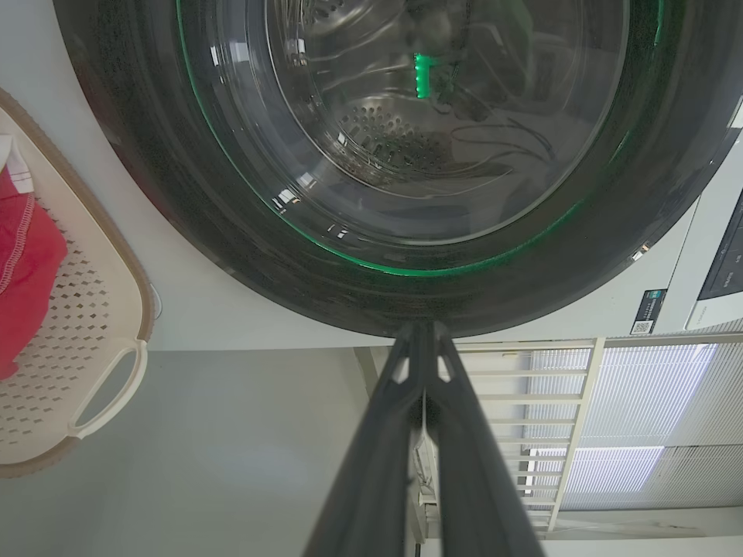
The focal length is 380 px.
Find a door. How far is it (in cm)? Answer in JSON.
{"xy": [422, 302], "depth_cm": 38.5}
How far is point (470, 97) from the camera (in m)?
0.331
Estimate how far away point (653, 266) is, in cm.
39.9
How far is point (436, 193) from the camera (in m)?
0.375
